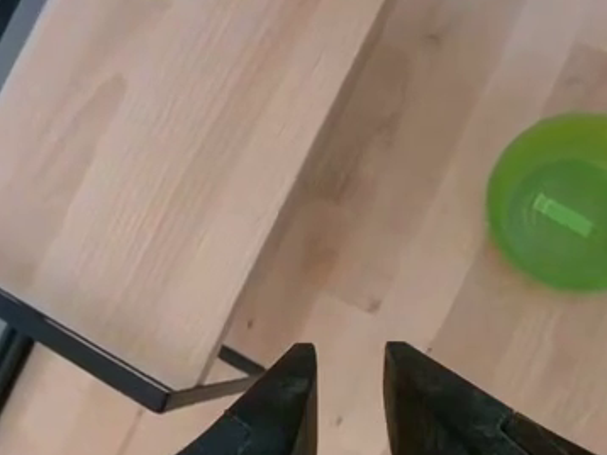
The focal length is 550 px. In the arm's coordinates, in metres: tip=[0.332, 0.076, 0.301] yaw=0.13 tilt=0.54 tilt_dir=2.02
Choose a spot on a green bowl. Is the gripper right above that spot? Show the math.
Green bowl: at (582, 190)
Spot straight below the gripper: (401, 363)
Gap right in the image ~ 0.132 m
Gap up in the image ~ 0.122 m
Image right, in the arm's axes = (cos(yaw), sin(yaw)) = (cos(0.13), sin(0.13)) = (0.992, 0.130)
Image up, in the arm's axes = (-sin(yaw), cos(yaw)) = (-0.130, 0.992)
Move = gap right * image right + gap up * image up = 0.132 * (0.992, 0.130) + 0.122 * (-0.130, 0.992) = (0.115, 0.138) m
Goal = tip + move = (0.332, 0.076) + (0.115, 0.138) = (0.447, 0.214) m
Distance to move = sqrt(0.115**2 + 0.138**2) = 0.180 m
Lined up (within 0.02 m)? 0.180 >= 0.02, so no
